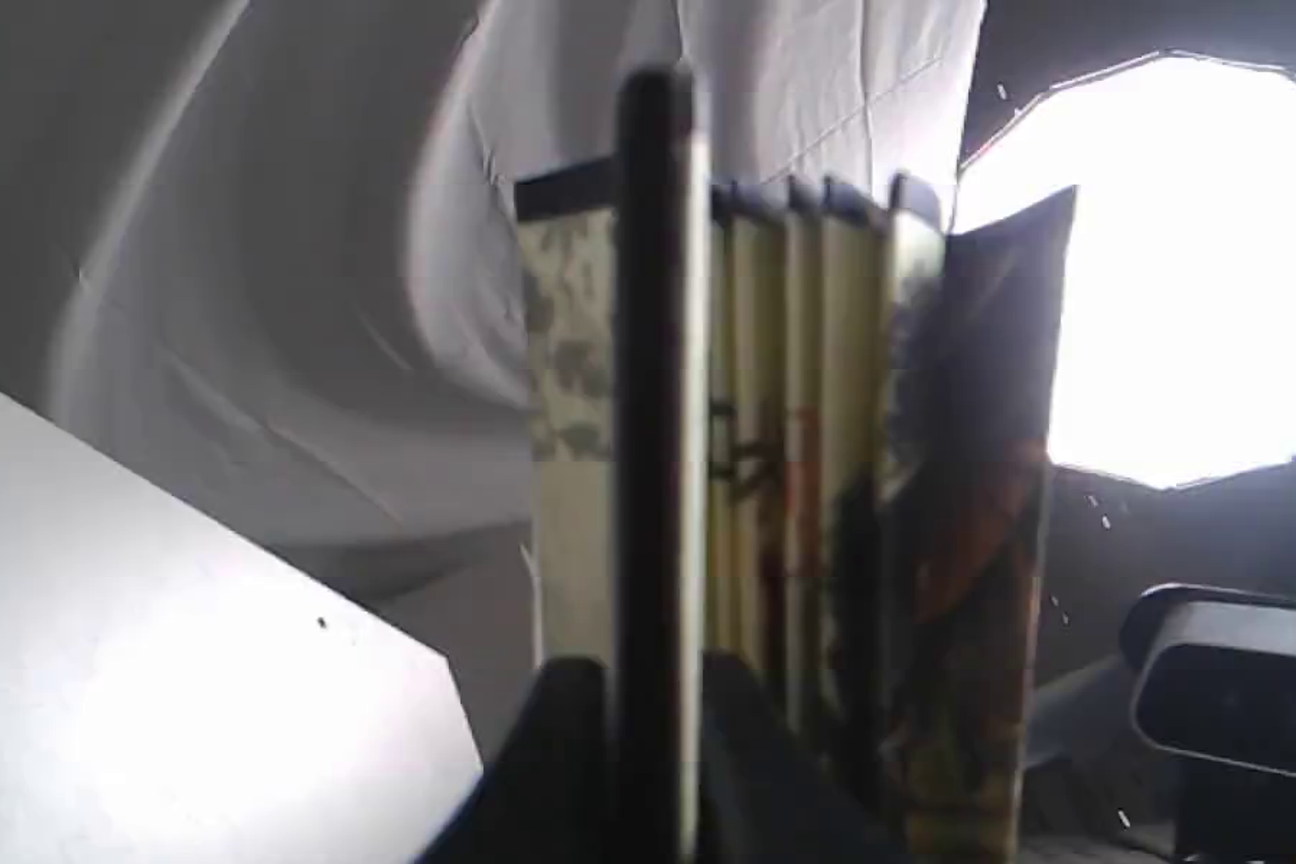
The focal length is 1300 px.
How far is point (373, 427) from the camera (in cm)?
186.5
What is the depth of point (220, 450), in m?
1.729
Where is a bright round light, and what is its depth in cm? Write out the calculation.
Position in the image: (1181, 276)
Endpoints: (1121, 65), (1289, 461)
Span in pixels = √((1289 − 1121)² + (461 − 65)²) = 430 px
True span ≈ 78.6 cm
Distance from the camera = focal length × true span / span in pixels = 1300 × 78.6 / 430 = 237.6 cm
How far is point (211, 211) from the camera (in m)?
1.373
